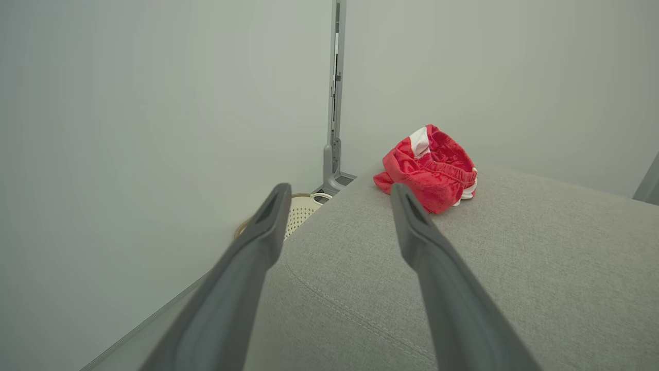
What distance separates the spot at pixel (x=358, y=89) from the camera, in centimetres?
96.7 cm

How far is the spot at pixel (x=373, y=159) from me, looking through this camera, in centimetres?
103.7 cm

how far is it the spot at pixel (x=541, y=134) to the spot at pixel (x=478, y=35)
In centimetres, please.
34.3 cm

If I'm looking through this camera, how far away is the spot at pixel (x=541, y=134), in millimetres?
715 mm

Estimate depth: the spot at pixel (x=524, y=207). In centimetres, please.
38.2 cm

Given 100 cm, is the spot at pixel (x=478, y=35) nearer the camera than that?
yep

